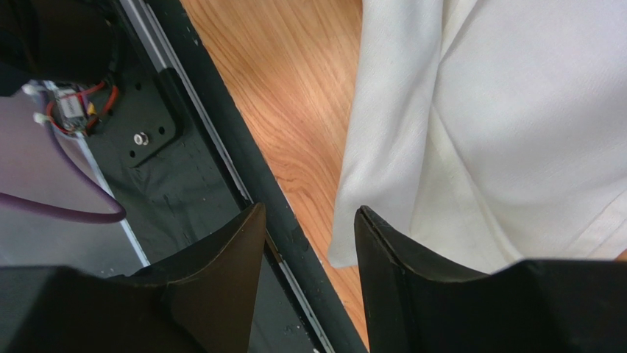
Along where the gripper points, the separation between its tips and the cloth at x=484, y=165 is 4.0 cm.
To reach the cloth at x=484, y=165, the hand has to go right.
